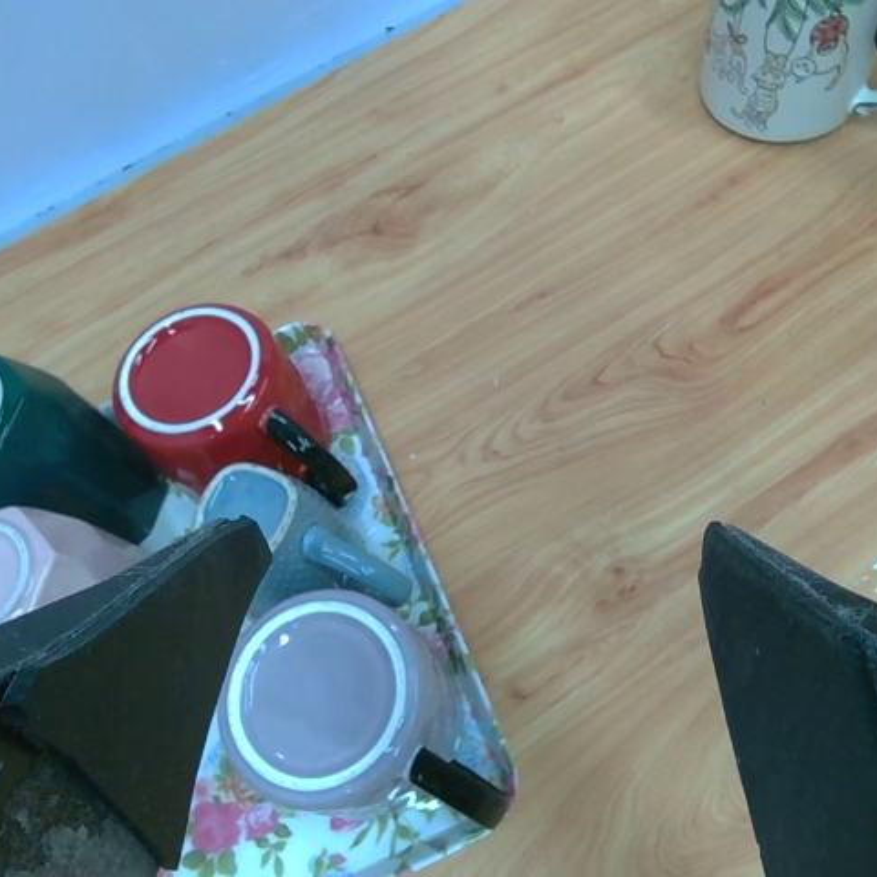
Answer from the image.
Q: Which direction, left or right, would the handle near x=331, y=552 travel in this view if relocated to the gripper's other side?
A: right
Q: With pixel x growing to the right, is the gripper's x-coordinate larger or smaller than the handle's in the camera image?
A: larger
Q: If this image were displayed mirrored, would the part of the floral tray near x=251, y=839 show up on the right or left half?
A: right
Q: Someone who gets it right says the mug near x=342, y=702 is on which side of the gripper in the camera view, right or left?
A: left
